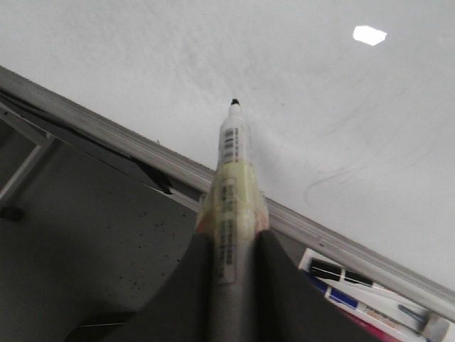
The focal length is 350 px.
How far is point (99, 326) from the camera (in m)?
0.900
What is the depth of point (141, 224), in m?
1.118
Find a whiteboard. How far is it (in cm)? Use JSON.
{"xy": [141, 58], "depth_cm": 24.6}
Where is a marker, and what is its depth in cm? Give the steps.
Location: (233, 171)
Opposite edges: (197, 220), (268, 220)
Span in pixels = 268 - 197 = 71 px
Actual span ≈ 2.6 cm
Distance = focal length × actual span / span in pixels = 350 × 2.6 / 71 = 12.8 cm
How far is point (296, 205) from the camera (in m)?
0.240
